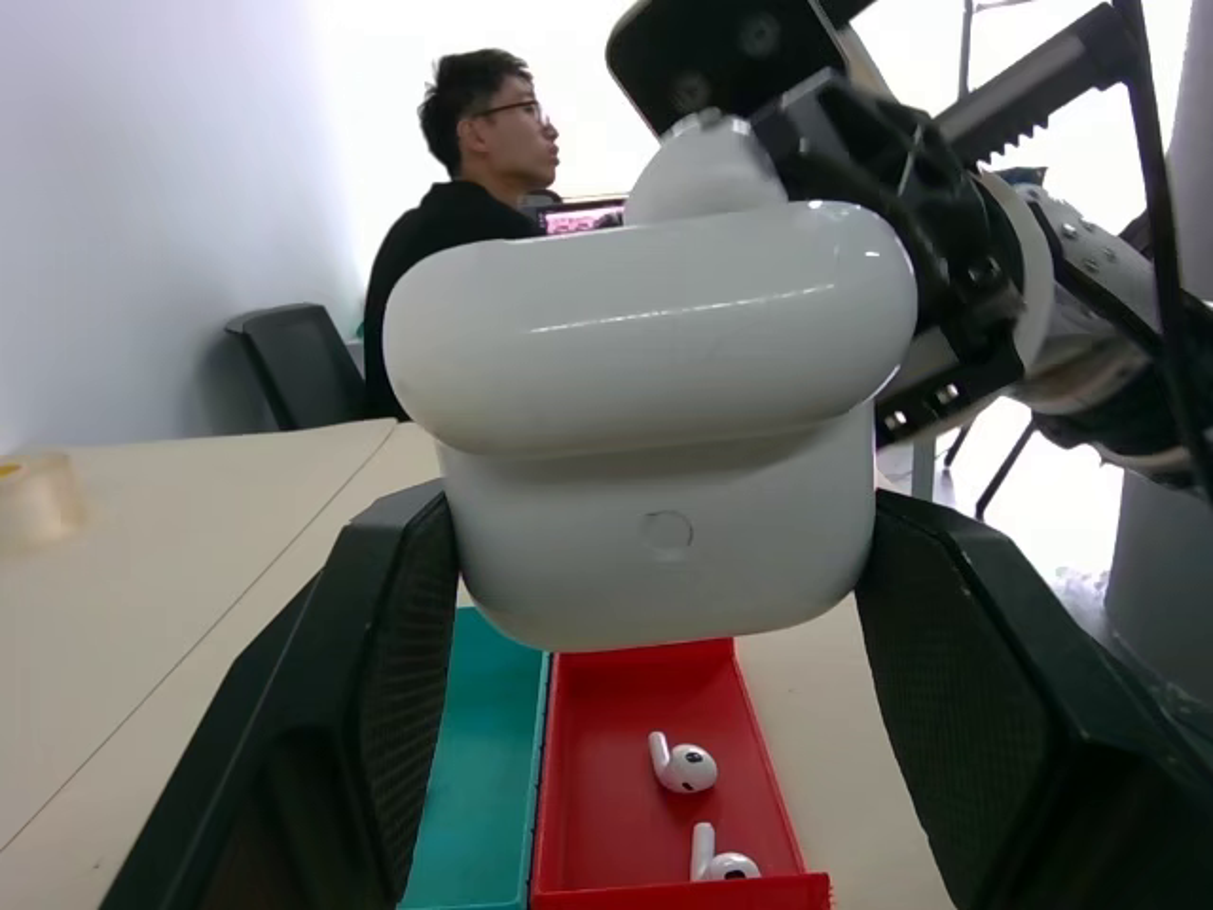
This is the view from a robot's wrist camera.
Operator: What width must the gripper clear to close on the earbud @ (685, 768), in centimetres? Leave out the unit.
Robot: 1.8
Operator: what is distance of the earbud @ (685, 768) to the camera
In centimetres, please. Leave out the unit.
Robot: 27.9
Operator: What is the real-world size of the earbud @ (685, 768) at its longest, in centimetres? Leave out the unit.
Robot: 2.8
